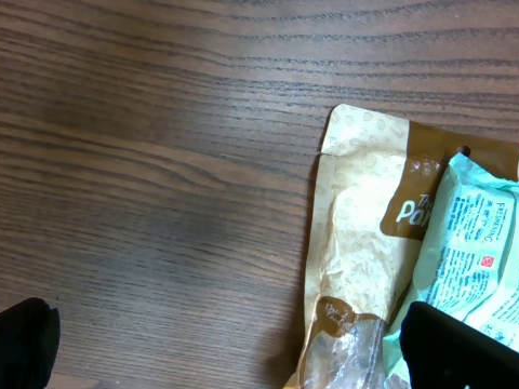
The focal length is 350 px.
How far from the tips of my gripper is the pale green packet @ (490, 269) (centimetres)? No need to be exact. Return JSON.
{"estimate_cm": 16}
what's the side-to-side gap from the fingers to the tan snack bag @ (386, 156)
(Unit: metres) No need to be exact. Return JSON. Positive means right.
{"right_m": 0.09}
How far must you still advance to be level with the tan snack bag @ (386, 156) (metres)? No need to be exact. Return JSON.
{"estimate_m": 0.11}
